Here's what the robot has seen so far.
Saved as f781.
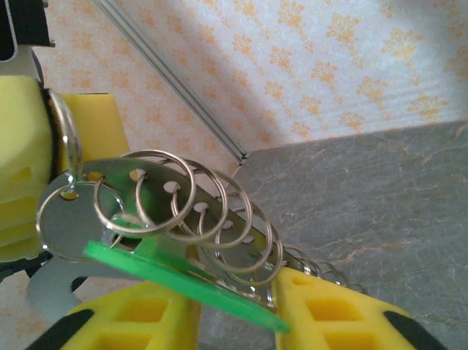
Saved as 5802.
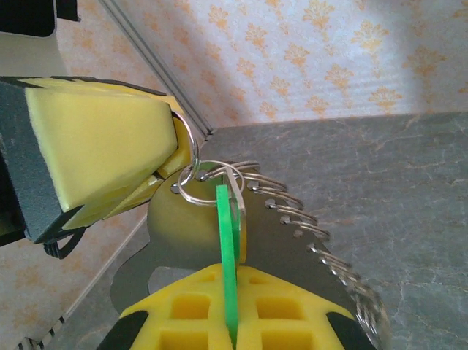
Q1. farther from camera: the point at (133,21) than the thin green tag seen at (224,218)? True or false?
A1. True.

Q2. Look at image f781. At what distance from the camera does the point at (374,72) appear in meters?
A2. 0.50 m or so.

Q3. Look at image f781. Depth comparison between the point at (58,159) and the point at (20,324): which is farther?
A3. The point at (20,324) is more distant.

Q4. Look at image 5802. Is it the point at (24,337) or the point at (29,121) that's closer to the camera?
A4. The point at (29,121) is nearer.

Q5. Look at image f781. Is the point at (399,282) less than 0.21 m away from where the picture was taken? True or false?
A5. False.

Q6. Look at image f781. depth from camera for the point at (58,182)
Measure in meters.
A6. The camera is 0.06 m from the point at (58,182).

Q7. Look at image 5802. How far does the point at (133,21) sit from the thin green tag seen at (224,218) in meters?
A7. They're about 0.84 m apart.

